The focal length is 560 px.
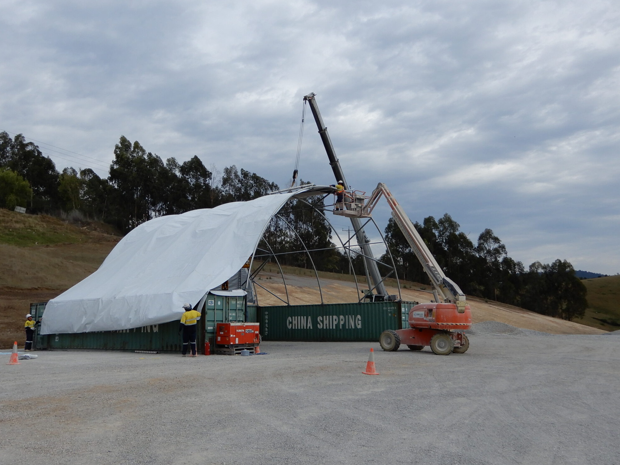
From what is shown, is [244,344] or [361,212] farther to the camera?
[361,212]

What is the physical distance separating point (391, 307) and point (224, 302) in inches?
365

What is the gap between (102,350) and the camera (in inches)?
1023

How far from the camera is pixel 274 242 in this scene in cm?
7725

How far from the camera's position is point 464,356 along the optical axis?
65.6ft

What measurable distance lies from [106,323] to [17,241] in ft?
131

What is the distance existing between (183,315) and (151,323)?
2582 mm

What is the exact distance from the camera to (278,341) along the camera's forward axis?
1293 inches

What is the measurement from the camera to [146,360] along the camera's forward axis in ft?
63.3

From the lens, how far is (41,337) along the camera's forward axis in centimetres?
2880

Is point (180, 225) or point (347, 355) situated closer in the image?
point (347, 355)

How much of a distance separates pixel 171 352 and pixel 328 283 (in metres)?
40.9

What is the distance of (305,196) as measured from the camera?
29.4 m

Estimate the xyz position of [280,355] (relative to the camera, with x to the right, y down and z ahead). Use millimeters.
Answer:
(-1129, 4721, 21804)

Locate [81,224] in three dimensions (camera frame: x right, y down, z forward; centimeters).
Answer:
(-3041, -106, 7400)

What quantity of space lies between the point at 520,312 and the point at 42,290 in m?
49.2

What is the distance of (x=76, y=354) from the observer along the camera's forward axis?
24.0 metres

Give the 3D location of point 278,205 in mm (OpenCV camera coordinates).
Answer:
(-1476, -1251, 25820)

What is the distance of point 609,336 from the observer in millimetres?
41636

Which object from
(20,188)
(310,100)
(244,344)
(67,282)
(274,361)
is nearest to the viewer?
(274,361)

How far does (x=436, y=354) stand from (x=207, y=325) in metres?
8.73

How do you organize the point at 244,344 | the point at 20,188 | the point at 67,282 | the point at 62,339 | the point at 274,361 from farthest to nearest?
the point at 20,188
the point at 67,282
the point at 62,339
the point at 244,344
the point at 274,361

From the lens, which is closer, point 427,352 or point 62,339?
point 427,352
